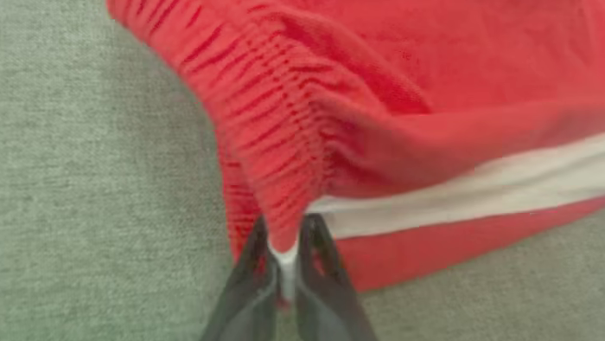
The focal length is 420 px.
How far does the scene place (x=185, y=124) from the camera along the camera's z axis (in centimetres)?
12.6

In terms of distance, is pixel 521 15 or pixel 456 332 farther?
pixel 521 15

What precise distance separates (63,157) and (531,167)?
15.2cm

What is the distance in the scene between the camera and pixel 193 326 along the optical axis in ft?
0.32

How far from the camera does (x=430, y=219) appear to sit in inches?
5.30

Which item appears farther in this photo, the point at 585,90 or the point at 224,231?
the point at 585,90

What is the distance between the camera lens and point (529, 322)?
0.423 ft

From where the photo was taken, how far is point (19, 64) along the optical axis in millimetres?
120

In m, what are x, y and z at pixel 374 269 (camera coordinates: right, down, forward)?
(0.021, 0.029, 0.120)

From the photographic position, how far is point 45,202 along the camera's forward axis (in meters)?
0.10

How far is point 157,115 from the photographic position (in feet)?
0.41

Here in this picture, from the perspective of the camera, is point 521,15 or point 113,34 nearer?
point 113,34

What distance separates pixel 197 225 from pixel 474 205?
3.63 inches

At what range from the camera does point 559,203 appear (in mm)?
157

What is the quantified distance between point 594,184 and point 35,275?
0.630 ft

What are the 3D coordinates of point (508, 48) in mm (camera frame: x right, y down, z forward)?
(84, -50, 179)

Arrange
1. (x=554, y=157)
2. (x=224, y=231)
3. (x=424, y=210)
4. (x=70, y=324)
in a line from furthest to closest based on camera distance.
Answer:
(x=554, y=157) > (x=424, y=210) > (x=224, y=231) > (x=70, y=324)

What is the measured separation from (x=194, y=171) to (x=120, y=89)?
0.116ft

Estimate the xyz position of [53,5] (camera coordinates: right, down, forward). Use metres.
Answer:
(-0.082, -0.054, 0.136)

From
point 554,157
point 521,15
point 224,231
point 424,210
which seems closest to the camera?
point 224,231

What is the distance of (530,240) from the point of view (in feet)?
0.48

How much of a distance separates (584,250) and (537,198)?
25 millimetres
